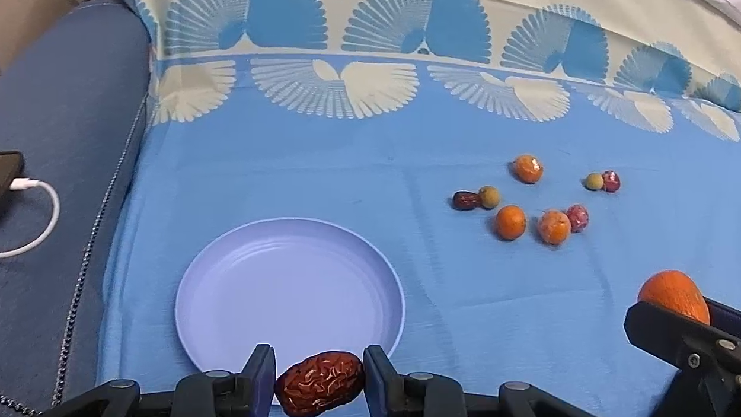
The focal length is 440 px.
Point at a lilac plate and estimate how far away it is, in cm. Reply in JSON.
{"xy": [303, 287], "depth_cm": 41.3}
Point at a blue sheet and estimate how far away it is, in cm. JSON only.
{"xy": [490, 333], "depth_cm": 38.6}
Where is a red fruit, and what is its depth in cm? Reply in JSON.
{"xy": [576, 212], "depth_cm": 46.9}
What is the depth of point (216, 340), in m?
0.369
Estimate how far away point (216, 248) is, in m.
0.419
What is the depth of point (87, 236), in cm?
38.7
